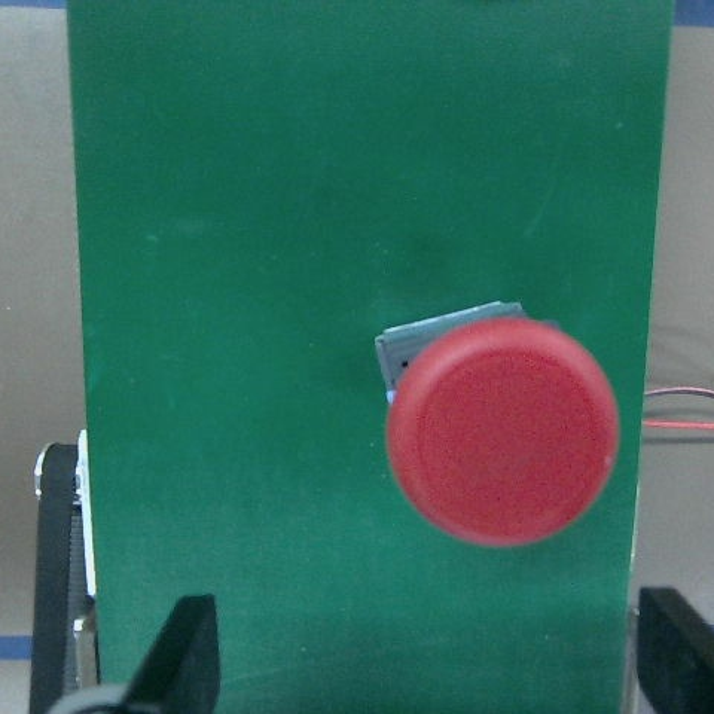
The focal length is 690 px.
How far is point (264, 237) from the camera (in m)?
0.17
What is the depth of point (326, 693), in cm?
19.8
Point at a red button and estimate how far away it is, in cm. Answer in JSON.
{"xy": [505, 430], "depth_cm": 13.7}
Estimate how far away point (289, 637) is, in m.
0.19
